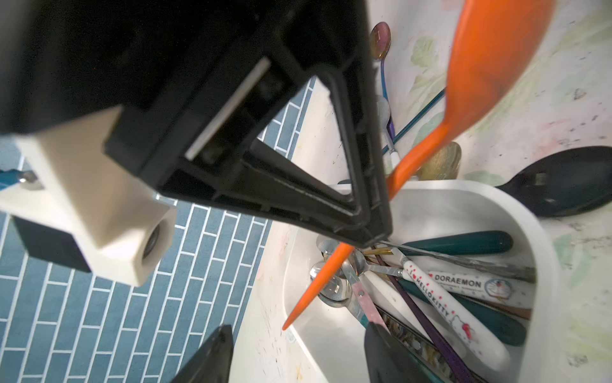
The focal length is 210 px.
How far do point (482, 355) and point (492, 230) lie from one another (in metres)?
0.075

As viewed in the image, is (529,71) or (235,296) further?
(235,296)

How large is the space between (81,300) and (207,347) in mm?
670

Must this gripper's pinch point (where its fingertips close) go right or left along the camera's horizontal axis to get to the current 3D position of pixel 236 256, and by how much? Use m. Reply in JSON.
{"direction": "left", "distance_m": 0.184}

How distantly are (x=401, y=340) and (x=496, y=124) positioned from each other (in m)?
0.182

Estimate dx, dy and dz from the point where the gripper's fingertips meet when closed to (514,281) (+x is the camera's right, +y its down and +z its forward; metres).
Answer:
(0.127, -0.008, 0.032)

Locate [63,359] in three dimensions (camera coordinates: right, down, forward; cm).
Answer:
(-57.5, 35.0, 51.7)

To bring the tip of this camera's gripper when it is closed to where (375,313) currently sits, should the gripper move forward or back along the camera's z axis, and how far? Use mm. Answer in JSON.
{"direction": "forward", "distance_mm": 90}

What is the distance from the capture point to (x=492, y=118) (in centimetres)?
17.7

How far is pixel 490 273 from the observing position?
14.2 cm

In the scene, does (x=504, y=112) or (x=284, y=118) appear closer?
(x=504, y=112)

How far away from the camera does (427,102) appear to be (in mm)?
236

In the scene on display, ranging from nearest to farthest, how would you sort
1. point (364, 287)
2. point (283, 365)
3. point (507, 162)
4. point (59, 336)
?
point (507, 162) → point (364, 287) → point (283, 365) → point (59, 336)

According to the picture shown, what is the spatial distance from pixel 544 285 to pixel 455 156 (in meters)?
0.114

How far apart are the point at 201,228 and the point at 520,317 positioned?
599 millimetres

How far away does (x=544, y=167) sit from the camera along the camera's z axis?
14.0 centimetres

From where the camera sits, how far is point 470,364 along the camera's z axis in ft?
0.452

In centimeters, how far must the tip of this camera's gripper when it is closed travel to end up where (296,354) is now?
29.8

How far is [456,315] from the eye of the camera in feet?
0.421

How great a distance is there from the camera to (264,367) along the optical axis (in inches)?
16.64

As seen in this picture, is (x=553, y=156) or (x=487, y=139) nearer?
(x=553, y=156)

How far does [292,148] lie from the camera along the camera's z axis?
2.070 feet

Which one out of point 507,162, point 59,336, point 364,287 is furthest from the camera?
point 59,336

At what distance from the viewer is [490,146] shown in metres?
0.174

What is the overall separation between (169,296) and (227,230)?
22.4 centimetres

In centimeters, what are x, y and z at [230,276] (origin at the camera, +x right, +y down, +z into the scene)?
(-20.4, 19.8, 63.1)

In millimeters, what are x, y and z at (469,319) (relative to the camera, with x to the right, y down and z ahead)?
(97, 62, 123)
